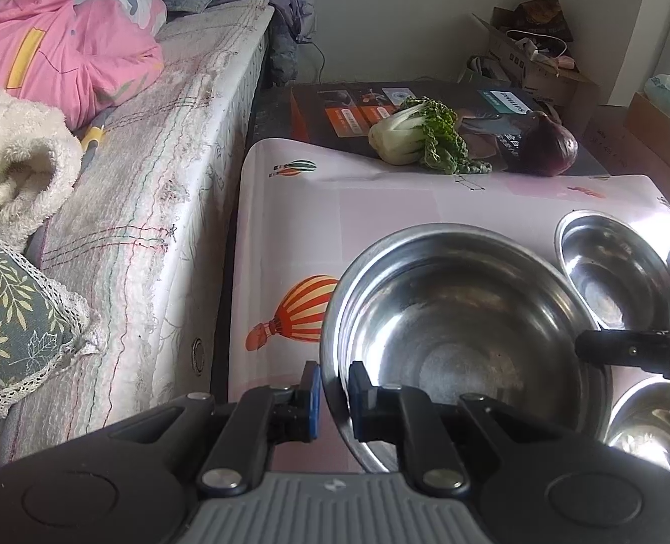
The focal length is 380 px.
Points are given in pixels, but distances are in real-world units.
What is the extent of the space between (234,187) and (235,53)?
0.255 metres

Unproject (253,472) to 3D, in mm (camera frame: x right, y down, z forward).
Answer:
(-15, 36, 59)

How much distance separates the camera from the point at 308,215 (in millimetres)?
363

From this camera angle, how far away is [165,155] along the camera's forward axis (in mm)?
354

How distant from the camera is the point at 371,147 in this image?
526 millimetres

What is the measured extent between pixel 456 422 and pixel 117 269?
9.93 inches

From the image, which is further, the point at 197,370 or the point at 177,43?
the point at 177,43

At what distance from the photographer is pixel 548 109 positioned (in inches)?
49.01

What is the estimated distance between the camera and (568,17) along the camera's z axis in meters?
1.114

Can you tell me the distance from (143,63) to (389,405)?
0.602 meters

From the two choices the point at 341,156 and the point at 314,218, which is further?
the point at 341,156

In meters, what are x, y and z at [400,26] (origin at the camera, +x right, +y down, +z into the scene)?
(0.289, -1.093, 1.388)

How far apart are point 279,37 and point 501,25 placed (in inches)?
39.48

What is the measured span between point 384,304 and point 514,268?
0.080m

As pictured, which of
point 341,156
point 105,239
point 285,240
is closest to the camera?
point 105,239

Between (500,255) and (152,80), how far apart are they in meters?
0.569

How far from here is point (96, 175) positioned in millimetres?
336

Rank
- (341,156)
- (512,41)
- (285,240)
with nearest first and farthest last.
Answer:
(285,240), (341,156), (512,41)

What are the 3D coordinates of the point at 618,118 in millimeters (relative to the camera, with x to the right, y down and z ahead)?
(813, -450, 779)

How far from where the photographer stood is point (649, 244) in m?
0.297

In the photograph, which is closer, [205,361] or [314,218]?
[314,218]

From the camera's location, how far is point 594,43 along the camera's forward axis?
3.387ft

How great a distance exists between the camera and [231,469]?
5.9cm
